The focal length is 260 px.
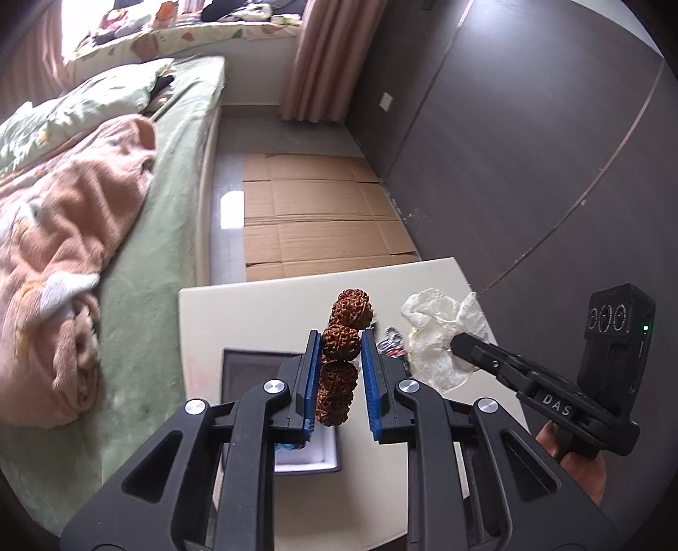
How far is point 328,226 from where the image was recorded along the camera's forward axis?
1037 mm

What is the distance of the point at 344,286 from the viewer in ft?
1.17

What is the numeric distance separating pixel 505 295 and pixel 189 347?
31.85 inches

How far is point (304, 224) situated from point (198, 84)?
710mm

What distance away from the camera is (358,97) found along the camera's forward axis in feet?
4.52

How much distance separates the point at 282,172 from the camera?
45.52 inches

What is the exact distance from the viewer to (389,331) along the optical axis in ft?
1.10

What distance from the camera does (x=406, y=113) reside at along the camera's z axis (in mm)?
1011

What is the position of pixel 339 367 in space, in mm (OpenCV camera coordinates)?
(0, 44, 115)

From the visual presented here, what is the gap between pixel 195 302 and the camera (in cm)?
28.3

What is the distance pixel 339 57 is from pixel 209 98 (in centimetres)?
89.6

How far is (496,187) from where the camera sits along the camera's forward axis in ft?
2.20

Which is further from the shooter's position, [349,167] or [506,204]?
[349,167]

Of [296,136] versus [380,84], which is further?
[296,136]

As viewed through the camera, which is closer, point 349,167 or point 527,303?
point 527,303

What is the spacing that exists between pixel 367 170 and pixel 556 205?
1.03m

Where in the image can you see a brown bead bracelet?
(341, 360)

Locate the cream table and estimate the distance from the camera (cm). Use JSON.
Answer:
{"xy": [254, 314], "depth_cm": 30.0}

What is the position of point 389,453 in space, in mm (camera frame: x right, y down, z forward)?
(58, 209, 244)
